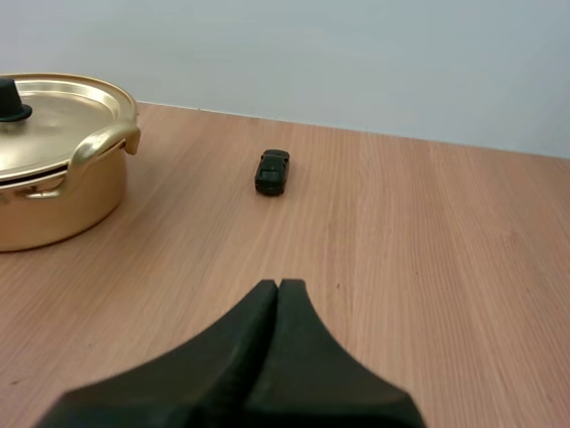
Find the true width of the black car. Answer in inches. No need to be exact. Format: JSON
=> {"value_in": 1}
